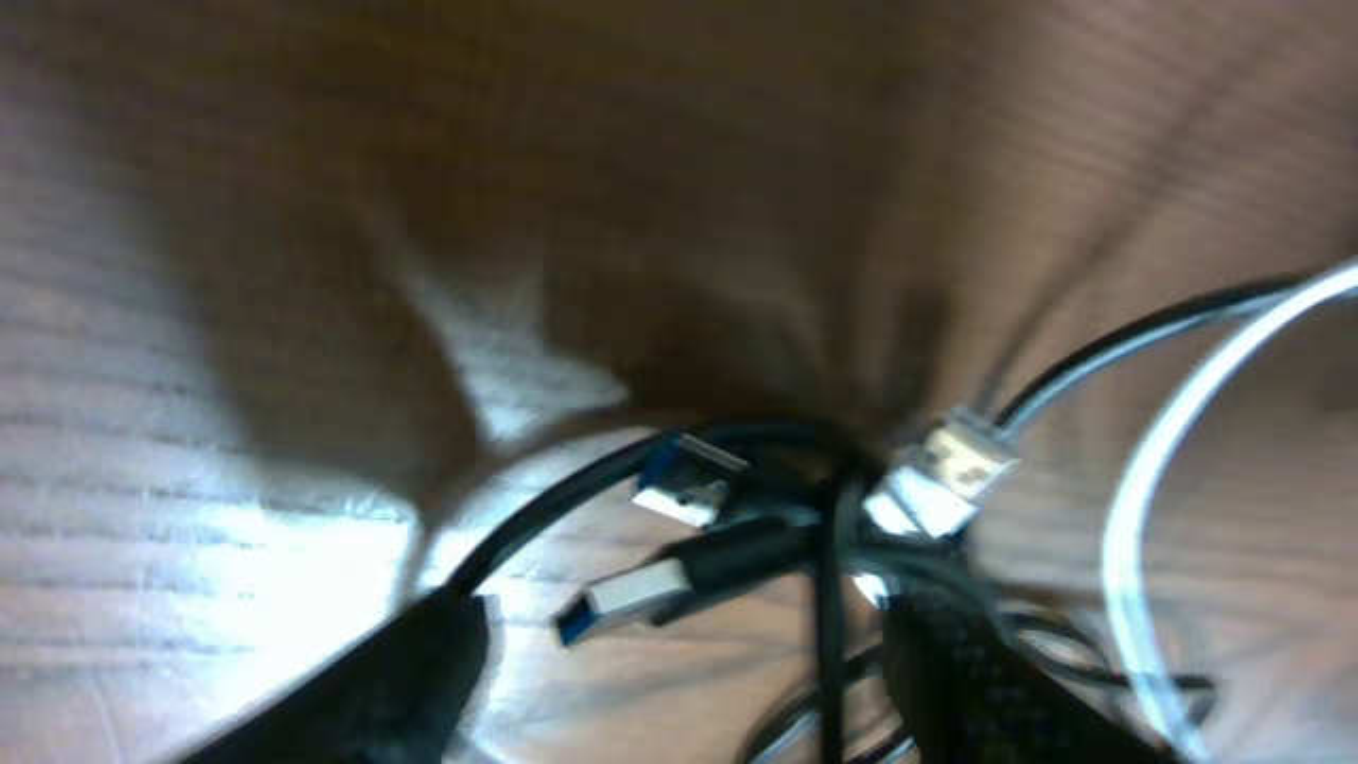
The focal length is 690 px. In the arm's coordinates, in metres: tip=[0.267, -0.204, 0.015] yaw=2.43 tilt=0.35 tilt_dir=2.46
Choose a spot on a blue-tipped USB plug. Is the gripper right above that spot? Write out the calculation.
Blue-tipped USB plug: pixel (637, 599)
Spot straight below the gripper: (661, 593)
Offset right in the image ≈ -0.003 m
Offset up in the image ≈ 0.001 m
Image right, in the arm's axes = (cos(yaw), sin(yaw)) = (cos(2.43), sin(2.43)) = (-0.757, 0.653)
Image up, in the arm's axes = (-sin(yaw), cos(yaw)) = (-0.653, -0.757)
Move = offset right × image right + offset up × image up = -0.003 × (-0.757, 0.653) + 0.001 × (-0.653, -0.757) = (0.002, -0.003) m
New position = tip + move = (0.267, -0.204) + (0.002, -0.003) = (0.269, -0.207) m
Length of the move = √(0.002² + (-0.003)²) = 0.004 m
Lined up (within 0.02 m)? 0.004 < 0.02, so yes
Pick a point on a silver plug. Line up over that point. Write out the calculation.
Silver plug: pixel (945, 470)
Spot straight below the gripper: (661, 593)
Offset right in the image ≈ 0.046 m
Offset up in the image ≈ 0.014 m
Image right, in the arm's axes = (cos(yaw), sin(yaw)) = (cos(2.43), sin(2.43)) = (-0.757, 0.653)
Image up, in the arm's axes = (-sin(yaw), cos(yaw)) = (-0.653, -0.757)
Move = offset right × image right + offset up × image up = 0.046 × (-0.757, 0.653) + 0.014 × (-0.653, -0.757) = (-0.044, 0.019) m
New position = tip + move = (0.267, -0.204) + (-0.044, 0.019) = (0.223, -0.185) m
Length of the move = √((-0.044)² + 0.019²) = 0.048 m
Lined up already (within 0.02 m)? 0.048 ≥ 0.02, so no
